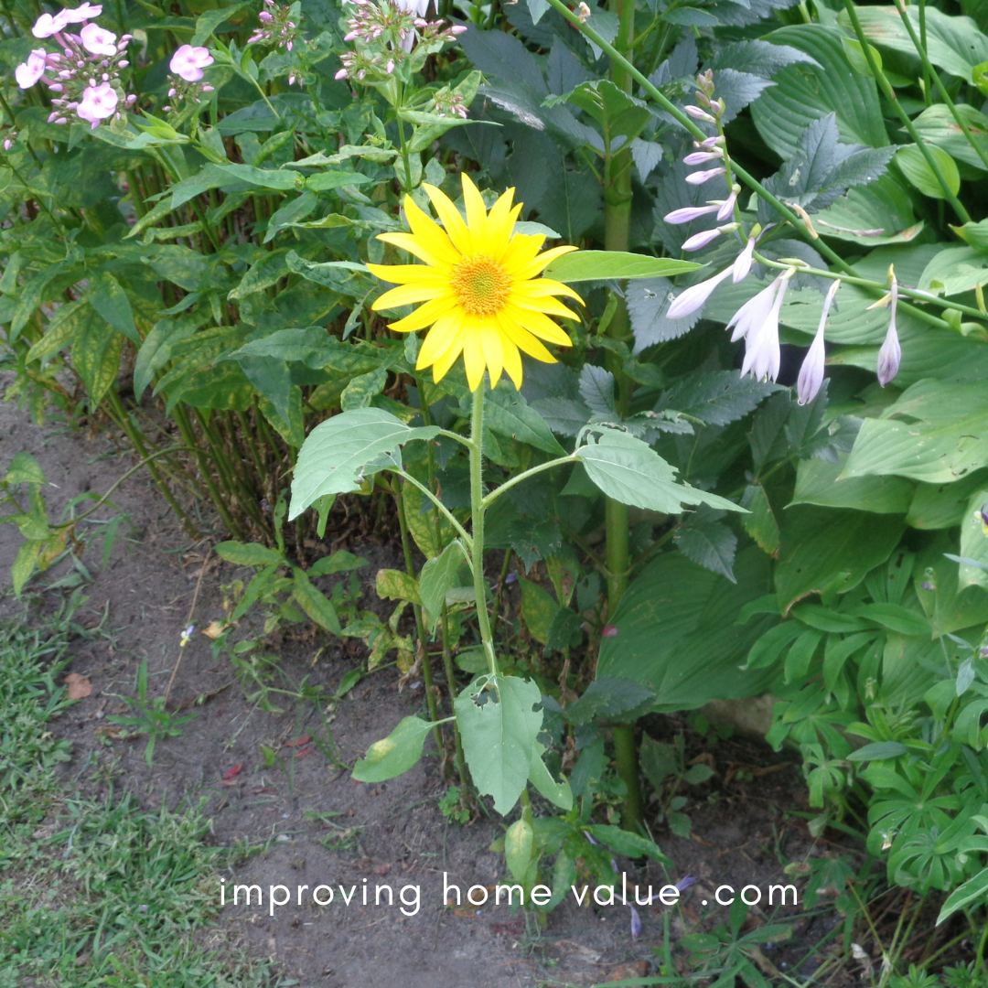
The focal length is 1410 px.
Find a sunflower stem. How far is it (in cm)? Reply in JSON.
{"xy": [479, 522], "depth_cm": 83.7}
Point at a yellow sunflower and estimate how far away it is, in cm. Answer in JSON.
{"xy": [474, 287], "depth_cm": 73.7}
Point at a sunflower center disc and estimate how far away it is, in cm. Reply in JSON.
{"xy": [481, 284], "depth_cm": 73.5}
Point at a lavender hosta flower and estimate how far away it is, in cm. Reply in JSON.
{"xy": [815, 356], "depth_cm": 80.7}
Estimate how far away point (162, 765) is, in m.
1.24
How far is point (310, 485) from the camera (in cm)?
71.3
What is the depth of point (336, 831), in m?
1.19
